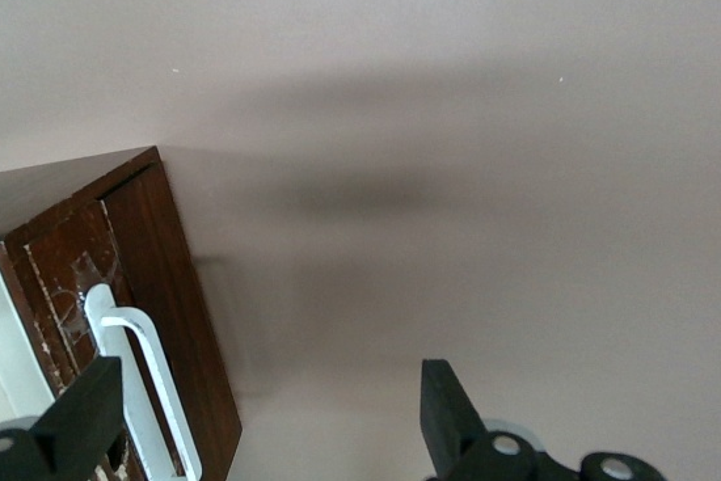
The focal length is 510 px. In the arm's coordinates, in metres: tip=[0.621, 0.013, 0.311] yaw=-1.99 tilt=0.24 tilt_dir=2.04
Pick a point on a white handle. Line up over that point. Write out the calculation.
White handle: pixel (105, 316)
Going straight down, the gripper lands at: (344, 116)
Error right in the image ≈ -0.156 m
Error up in the image ≈ -0.110 m
Image right, in the arm's axes = (cos(yaw), sin(yaw)) = (cos(-1.99), sin(-1.99)) = (-0.407, -0.913)
Image up, in the arm's axes = (-sin(yaw), cos(yaw)) = (0.913, -0.407)
Move = error right × image right + error up × image up = -0.156 × (-0.407, -0.913) + (-0.110) × (0.913, -0.407) = (-0.037, 0.187) m
New position = tip + move = (0.621, 0.013) + (-0.037, 0.187) = (0.584, 0.200) m
Length of the move = √((-0.037)² + 0.187²) = 0.191 m
Lined up before the move (within 0.02 m)? 0.191 ≥ 0.02, so no
